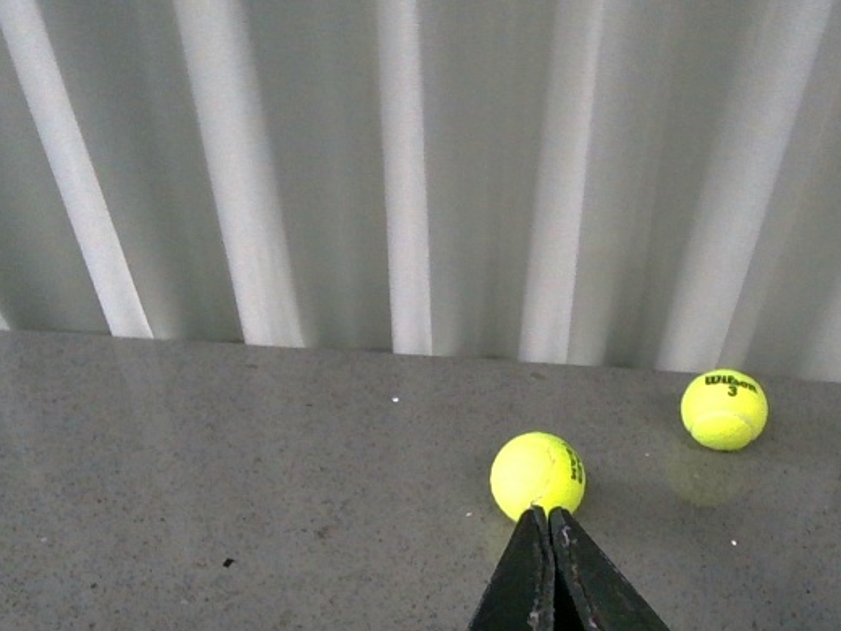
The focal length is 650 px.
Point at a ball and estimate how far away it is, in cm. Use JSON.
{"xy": [725, 400], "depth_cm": 52.8}
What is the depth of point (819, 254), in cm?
59.7
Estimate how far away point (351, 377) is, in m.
0.63
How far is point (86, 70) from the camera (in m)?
0.52
